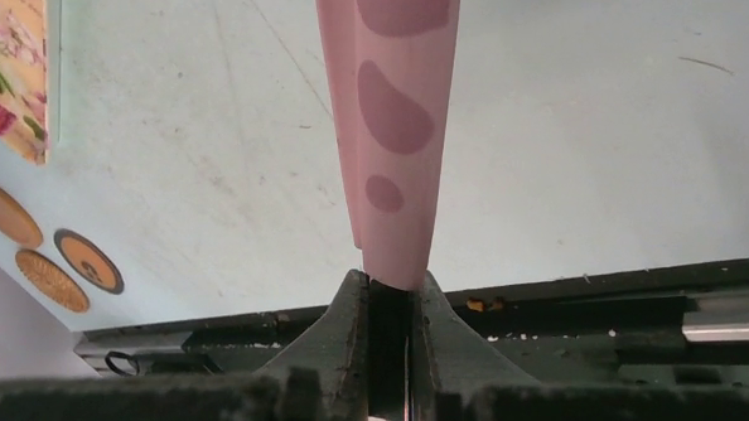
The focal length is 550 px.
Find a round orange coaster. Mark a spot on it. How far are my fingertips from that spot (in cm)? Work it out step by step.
Where the fingertips would meet: at (391, 280), depth ≈ 14.9 cm
Round orange coaster: at (42, 271), depth ≈ 59.9 cm
Ahead = object depth − fingertip depth = 59.9 − 14.9 = 45.0 cm
Right of the fingertips ≈ -39.1 cm
Down from the fingertips ≈ 4.5 cm
Straight-line distance = √(ahead² + right² + down²) = √(45.0² + (-39.1)² + 4.5²) = 59.8 cm
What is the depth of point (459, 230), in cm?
25.8
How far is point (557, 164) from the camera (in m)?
0.209
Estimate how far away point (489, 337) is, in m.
0.298
